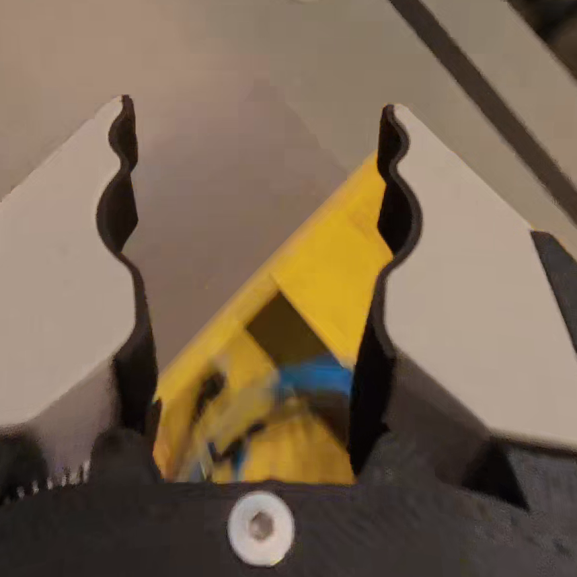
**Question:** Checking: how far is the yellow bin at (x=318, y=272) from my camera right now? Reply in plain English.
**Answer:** Along the camera's viewing axis, the yellow bin at (x=318, y=272) is 42.0 centimetres out.

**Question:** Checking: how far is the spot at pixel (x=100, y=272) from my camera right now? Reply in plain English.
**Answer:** Along the camera's viewing axis, the spot at pixel (x=100, y=272) is 8.2 centimetres out.

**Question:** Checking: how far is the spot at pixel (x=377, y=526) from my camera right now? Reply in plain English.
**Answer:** Along the camera's viewing axis, the spot at pixel (x=377, y=526) is 5.7 centimetres out.

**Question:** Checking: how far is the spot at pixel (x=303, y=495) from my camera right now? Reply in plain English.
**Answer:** Along the camera's viewing axis, the spot at pixel (x=303, y=495) is 5.9 centimetres out.

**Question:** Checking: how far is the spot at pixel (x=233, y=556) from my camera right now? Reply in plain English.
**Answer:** Along the camera's viewing axis, the spot at pixel (x=233, y=556) is 5.5 centimetres out.

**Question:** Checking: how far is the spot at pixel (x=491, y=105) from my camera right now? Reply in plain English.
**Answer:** Along the camera's viewing axis, the spot at pixel (x=491, y=105) is 57.2 centimetres out.

